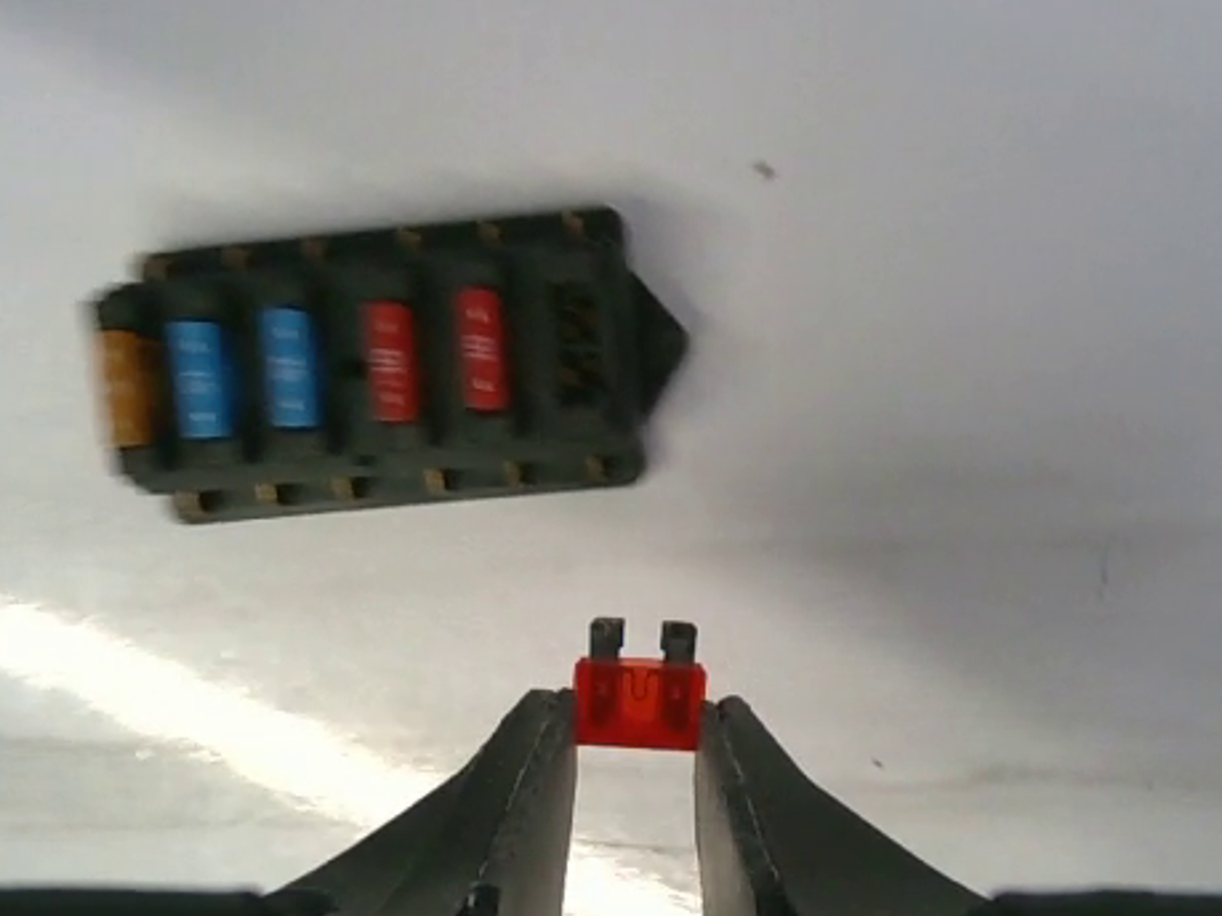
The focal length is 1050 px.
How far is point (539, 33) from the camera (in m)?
0.194
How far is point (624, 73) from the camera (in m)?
0.195
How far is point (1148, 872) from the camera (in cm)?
21.9
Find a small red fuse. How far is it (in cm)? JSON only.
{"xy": [632, 701], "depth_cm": 14.4}
